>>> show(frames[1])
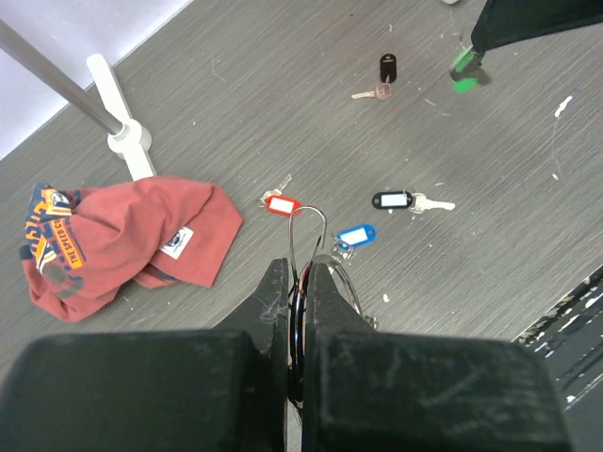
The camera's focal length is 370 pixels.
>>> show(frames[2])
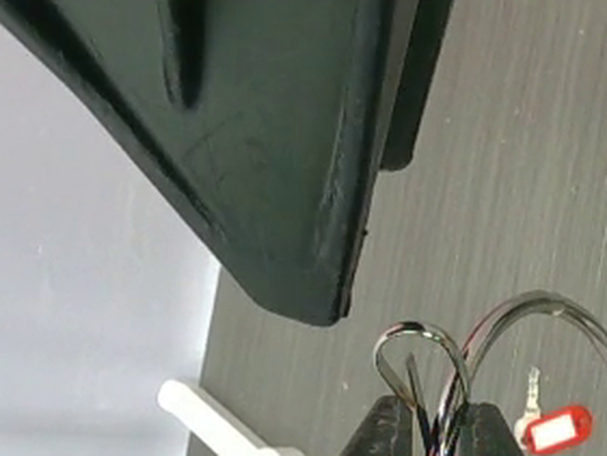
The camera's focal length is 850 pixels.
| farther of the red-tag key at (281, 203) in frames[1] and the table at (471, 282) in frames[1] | the red-tag key |
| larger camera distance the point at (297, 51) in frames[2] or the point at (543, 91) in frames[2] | the point at (543, 91) in frames[2] |
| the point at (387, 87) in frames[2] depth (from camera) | 3.8 in |
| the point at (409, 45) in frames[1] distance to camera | 19.9 in |
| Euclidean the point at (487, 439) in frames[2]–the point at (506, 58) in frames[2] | 19.3 in |
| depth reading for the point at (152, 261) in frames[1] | 17.9 in |
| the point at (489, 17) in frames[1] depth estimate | 7.9 in |
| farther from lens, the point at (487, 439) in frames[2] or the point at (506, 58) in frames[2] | the point at (506, 58) in frames[2] |
